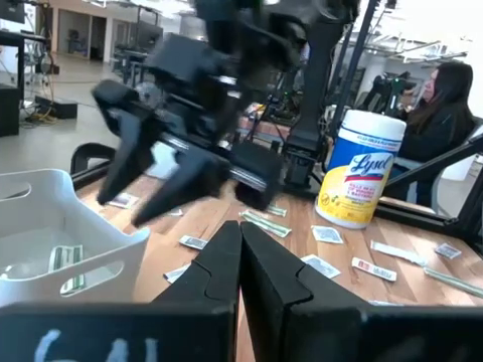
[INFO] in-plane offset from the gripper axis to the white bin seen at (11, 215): 263 millimeters to the left, 118 millimeters down
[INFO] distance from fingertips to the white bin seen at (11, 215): 395 millimeters
